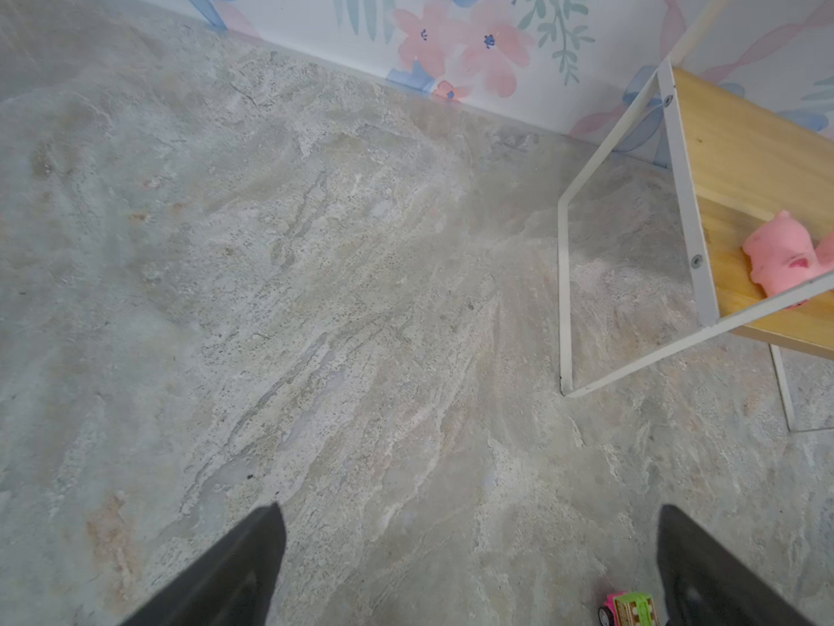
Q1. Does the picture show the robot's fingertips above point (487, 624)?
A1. Yes.

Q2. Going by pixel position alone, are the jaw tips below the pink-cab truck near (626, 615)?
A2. No.

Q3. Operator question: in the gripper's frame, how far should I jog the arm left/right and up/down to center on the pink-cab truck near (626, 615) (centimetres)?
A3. It's 11.2 cm to the right and 21.1 cm down.

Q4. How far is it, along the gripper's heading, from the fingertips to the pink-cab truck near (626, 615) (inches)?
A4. 3.4 in ahead.

